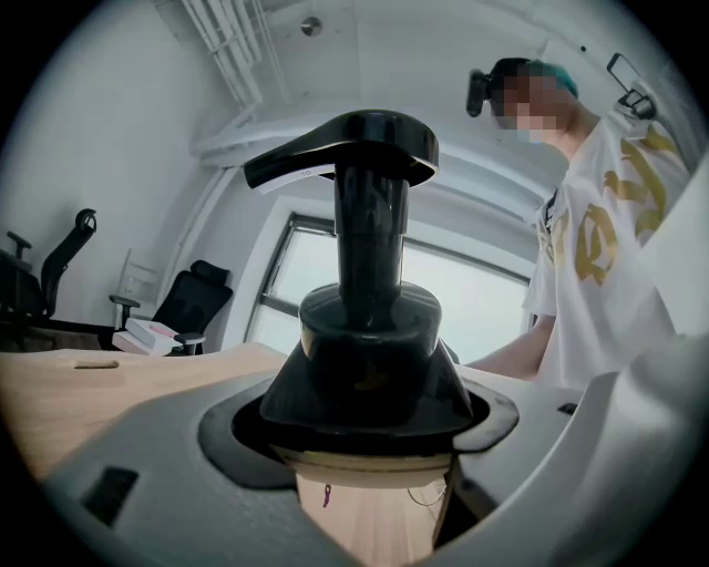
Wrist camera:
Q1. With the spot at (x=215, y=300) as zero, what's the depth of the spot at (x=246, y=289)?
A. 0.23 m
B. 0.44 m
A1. A

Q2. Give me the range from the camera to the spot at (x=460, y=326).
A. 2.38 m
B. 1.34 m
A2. B

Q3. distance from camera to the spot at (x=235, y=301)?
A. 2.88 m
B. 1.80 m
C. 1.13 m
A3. C

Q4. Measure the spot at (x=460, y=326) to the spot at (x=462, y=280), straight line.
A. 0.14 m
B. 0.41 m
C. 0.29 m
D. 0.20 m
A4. B

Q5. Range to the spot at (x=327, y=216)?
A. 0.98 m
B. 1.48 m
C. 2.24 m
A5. B

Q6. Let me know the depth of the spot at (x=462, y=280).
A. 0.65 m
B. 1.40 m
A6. B

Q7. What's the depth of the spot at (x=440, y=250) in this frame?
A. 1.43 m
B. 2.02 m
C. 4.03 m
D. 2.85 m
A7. A

